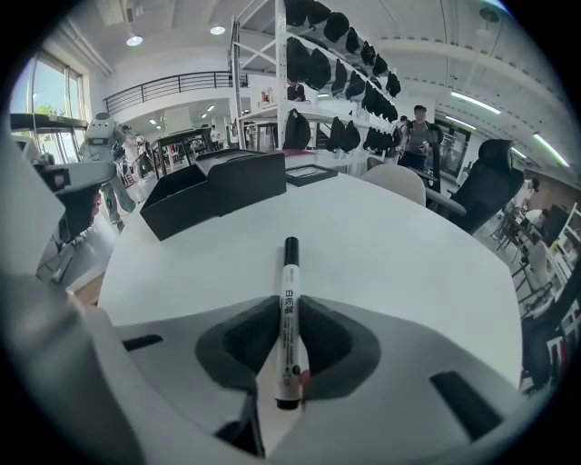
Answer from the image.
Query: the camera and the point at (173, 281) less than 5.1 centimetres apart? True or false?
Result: False
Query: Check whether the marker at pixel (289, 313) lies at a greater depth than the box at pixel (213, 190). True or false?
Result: False
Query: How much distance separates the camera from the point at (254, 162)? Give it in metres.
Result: 0.205 metres from the camera.
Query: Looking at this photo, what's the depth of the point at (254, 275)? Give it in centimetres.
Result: The depth is 13.4 centimetres.
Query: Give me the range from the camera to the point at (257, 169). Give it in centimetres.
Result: It's 21.5 centimetres away.
